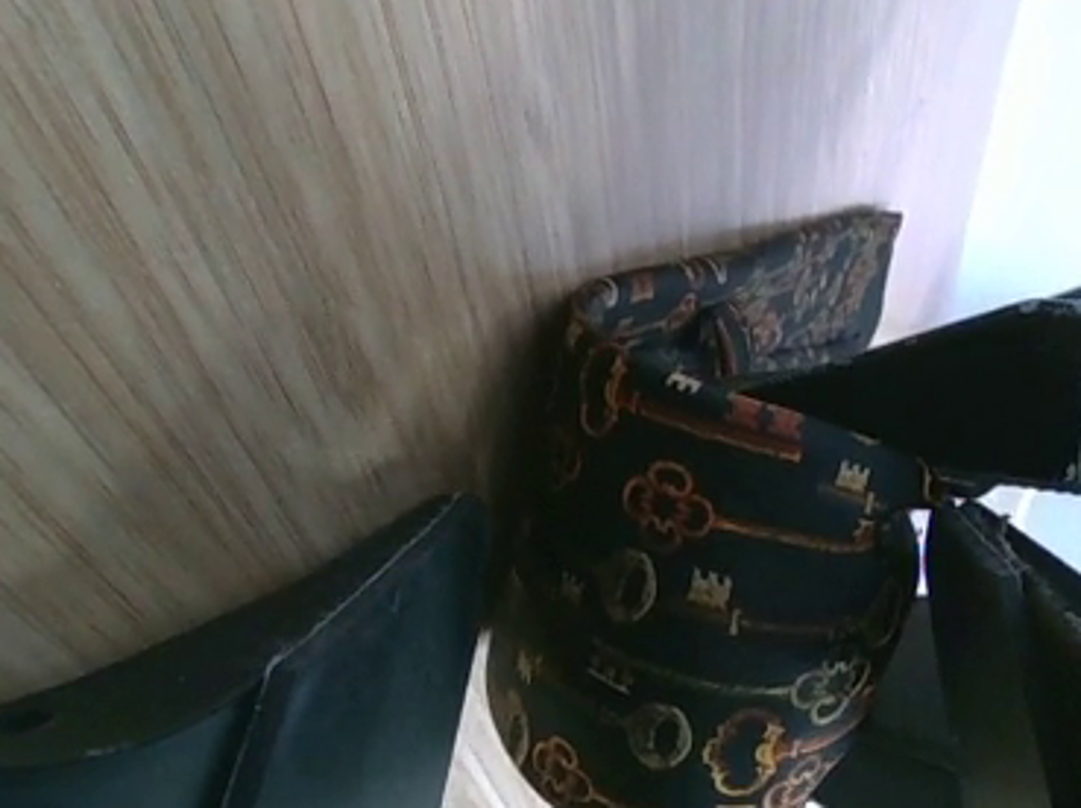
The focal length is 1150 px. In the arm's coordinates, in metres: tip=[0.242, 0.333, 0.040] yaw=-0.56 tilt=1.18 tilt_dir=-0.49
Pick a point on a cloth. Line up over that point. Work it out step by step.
Cloth: pixel (716, 563)
Spot straight below the gripper: (493, 448)
Error right in the picture ~ -0.013 m, after correcting for the viewing angle (in raw pixels, the point is right of the landing spot)
Error up in the picture ~ 0.012 m, after correcting for the viewing angle (in raw pixels, the point is below the landing spot)
Picture right, in the arm's axes = (cos(yaw), sin(yaw)) = (cos(-0.56), sin(-0.56)) = (0.847, -0.531)
Picture up, in the arm's axes = (-sin(yaw), cos(yaw)) = (0.531, 0.847)
Move = error right * picture right + error up * picture up = -0.013 * (0.847, -0.531) + 0.012 * (0.531, 0.847) = (-0.005, 0.017) m
Goal = tip + move = (0.242, 0.333) + (-0.005, 0.017) = (0.237, 0.350) m
Distance to move = sqrt((-0.005)**2 + 0.017**2) = 0.018 m
Lined up already (within 0.02 m)? 0.018 < 0.02, so yes
